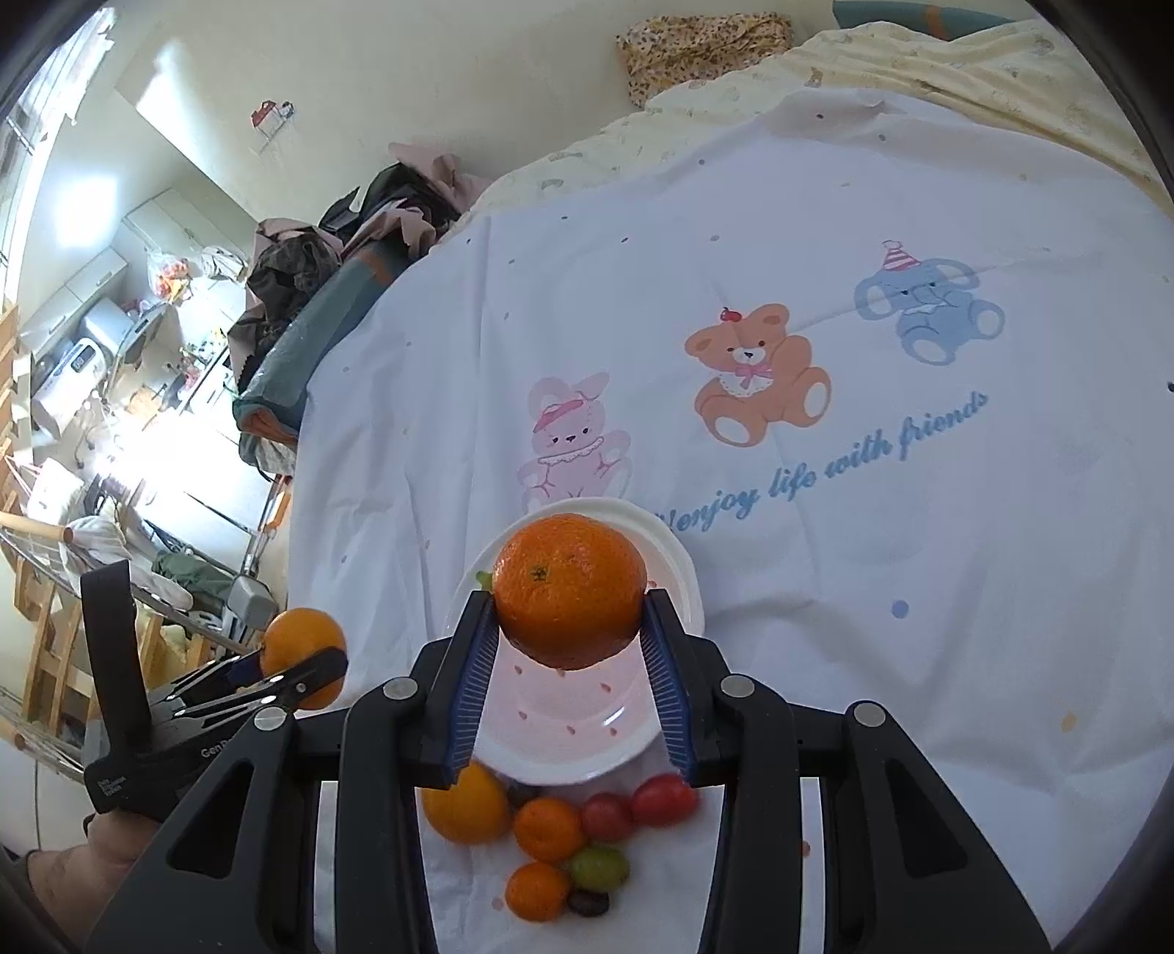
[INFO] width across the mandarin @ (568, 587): 1.5 inches
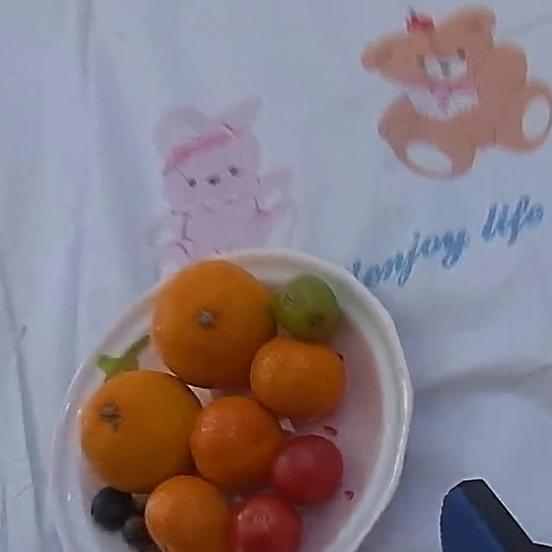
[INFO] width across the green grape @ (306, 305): 1.2 inches
